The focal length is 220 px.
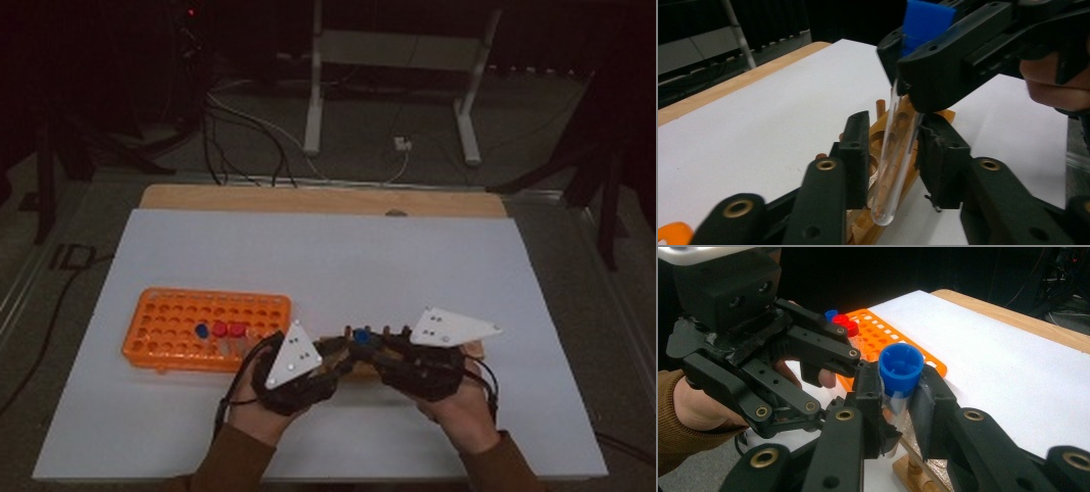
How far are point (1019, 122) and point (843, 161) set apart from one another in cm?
33.0

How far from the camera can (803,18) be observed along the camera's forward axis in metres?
2.432

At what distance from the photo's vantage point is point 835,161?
7.2 cm

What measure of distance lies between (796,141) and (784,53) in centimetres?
212.4

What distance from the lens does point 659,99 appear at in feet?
5.016

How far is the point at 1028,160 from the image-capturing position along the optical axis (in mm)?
265

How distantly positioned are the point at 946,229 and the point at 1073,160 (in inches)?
52.17

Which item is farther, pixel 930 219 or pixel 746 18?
pixel 746 18

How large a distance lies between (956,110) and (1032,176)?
13.4cm

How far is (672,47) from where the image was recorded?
1.315 meters

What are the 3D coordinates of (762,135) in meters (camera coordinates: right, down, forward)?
(-0.158, 0.017, 0.311)

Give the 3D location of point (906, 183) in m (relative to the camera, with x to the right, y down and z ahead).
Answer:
(0.033, 0.062, 0.229)

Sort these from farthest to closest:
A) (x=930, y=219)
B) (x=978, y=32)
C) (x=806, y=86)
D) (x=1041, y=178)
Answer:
(x=806, y=86) > (x=1041, y=178) > (x=930, y=219) > (x=978, y=32)

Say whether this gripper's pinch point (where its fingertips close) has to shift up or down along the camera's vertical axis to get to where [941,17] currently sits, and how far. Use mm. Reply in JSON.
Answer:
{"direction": "up", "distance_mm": 43}

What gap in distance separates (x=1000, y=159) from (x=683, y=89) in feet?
6.897

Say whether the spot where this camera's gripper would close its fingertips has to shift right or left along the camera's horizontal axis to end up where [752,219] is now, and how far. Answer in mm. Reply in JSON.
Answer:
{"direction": "left", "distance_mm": 39}

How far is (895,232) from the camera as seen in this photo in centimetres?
20.4

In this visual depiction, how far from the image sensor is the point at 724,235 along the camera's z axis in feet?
0.158

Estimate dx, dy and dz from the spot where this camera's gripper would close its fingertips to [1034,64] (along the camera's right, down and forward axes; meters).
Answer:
(0.081, -0.040, 0.010)

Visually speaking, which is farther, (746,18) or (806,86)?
(746,18)

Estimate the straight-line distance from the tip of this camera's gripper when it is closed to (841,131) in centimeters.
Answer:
20.6

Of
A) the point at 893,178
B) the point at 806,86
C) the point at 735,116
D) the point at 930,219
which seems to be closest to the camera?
the point at 893,178

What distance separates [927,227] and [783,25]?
253.6 centimetres

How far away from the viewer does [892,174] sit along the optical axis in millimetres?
93

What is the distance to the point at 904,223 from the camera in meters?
0.210

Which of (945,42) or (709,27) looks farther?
(709,27)

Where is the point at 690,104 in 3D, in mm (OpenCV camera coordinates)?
(-339, -34, 406)
